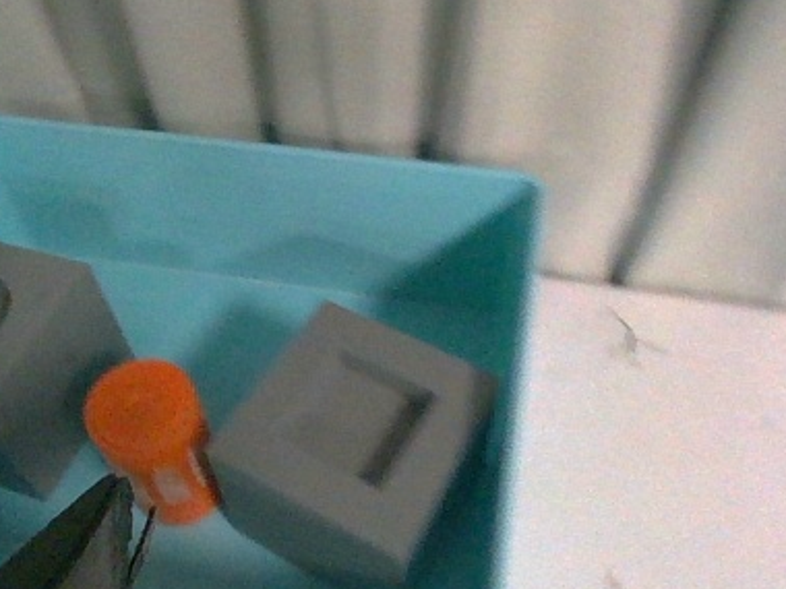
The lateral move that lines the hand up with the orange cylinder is 10.1 cm left.
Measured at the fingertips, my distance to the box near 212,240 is 38.5 cm.
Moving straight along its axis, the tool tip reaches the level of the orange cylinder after 19.5 cm.
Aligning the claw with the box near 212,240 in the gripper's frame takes 9.8 cm left and 13.8 cm down.
